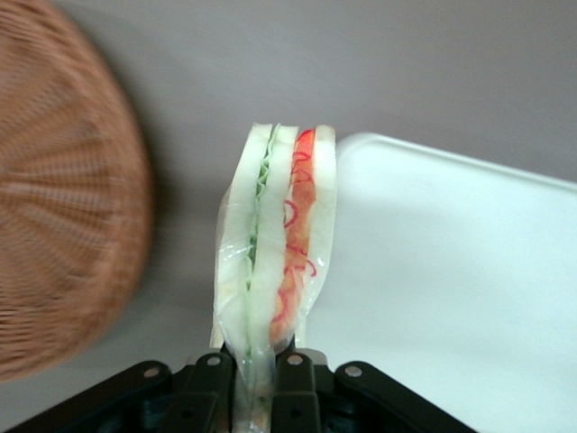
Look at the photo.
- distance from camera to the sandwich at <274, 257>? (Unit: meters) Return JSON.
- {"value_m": 0.132}
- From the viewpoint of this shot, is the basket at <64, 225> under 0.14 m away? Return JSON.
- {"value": false}
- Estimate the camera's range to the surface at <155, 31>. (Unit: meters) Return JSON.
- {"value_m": 0.251}
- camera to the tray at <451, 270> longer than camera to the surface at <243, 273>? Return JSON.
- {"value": true}
